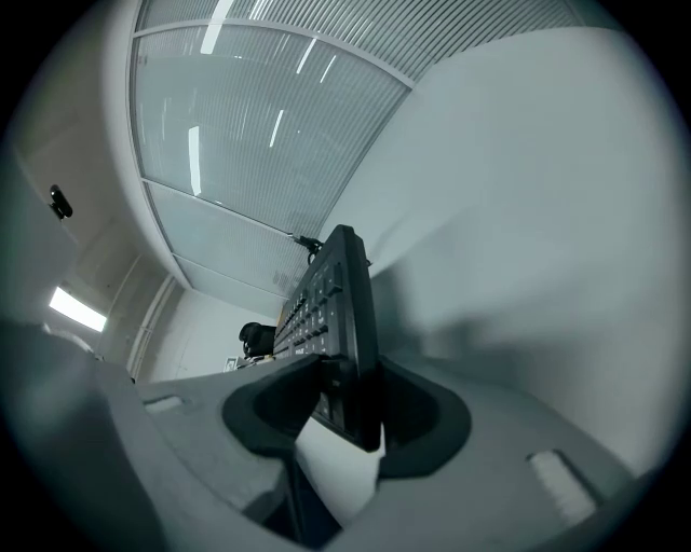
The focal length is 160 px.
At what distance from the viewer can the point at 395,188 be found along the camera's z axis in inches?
10.41

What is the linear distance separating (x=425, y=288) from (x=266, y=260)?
1.500 m

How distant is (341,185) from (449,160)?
0.767 meters

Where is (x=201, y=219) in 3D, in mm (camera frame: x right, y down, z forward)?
(-1185, -457, 1046)

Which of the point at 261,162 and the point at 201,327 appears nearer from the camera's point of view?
the point at 261,162

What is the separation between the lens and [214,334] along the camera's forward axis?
2188mm

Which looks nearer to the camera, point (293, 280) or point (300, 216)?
point (300, 216)

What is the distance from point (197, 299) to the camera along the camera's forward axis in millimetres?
2264

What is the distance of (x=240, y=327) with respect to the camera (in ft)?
7.953

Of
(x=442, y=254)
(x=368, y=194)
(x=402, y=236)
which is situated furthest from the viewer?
(x=368, y=194)

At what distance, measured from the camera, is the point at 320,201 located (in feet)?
2.978

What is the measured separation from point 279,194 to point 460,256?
3.360ft

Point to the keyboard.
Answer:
(336,302)

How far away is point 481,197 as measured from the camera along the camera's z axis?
0.106 metres

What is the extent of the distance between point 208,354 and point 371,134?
10.968 feet

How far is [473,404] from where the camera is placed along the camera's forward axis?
6.7 cm

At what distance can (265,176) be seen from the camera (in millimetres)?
789

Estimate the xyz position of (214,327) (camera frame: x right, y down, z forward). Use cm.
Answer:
(-219.8, 88.2, 223.7)
